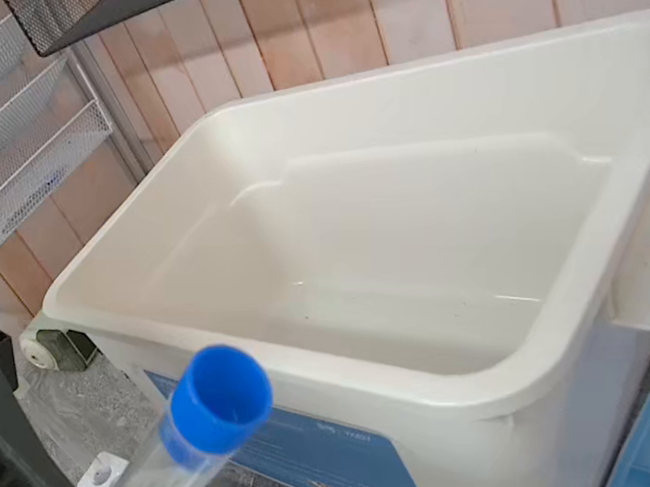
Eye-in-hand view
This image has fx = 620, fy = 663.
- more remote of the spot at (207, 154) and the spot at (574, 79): the spot at (207, 154)
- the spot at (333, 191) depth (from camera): 51.5 cm
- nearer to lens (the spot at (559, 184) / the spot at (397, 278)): the spot at (559, 184)
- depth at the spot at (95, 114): 73.8 cm
